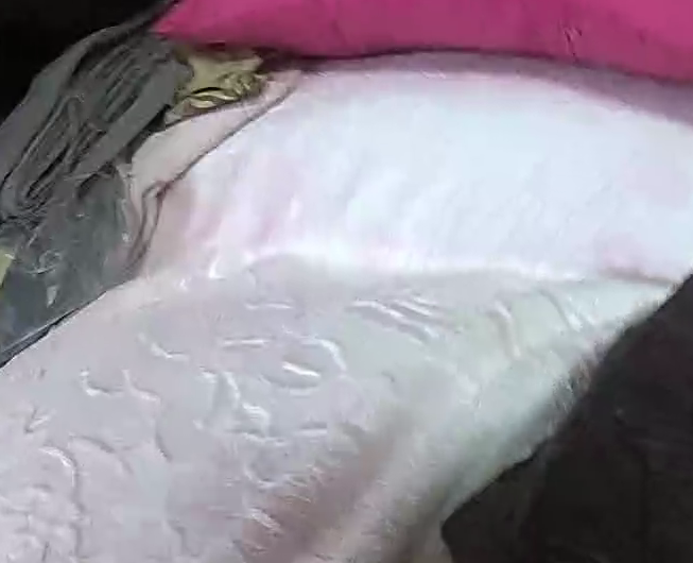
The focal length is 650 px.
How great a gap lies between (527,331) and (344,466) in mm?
114

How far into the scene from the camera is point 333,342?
329 millimetres

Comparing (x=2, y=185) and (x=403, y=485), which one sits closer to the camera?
(x=403, y=485)

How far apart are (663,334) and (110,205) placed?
379 mm

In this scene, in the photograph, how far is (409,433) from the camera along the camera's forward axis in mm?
253

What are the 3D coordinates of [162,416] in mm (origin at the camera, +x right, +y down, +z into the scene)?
(-90, 60, 303)

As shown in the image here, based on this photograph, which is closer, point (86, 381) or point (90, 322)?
point (86, 381)

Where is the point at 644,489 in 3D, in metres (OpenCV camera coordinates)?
(0.075, 0.051, 0.146)

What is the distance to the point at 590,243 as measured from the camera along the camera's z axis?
35.8 centimetres

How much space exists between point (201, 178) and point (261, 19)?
12.0 cm

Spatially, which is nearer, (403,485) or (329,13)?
(403,485)

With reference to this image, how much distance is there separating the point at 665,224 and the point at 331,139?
221mm

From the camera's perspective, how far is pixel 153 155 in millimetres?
468

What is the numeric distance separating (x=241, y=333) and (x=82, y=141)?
0.199 meters

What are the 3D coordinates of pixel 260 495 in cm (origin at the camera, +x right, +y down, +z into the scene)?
(-3.5, 8.0, 24.2)

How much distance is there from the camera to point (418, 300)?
353mm

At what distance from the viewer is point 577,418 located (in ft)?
0.574

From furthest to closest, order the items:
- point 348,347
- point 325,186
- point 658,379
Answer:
point 325,186 > point 348,347 > point 658,379

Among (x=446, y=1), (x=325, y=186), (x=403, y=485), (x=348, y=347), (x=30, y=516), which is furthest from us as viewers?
(x=325, y=186)

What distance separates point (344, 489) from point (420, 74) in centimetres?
30.2

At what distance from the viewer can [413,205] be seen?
407 millimetres

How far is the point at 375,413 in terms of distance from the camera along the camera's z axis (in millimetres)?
269

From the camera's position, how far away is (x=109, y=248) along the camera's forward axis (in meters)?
0.448
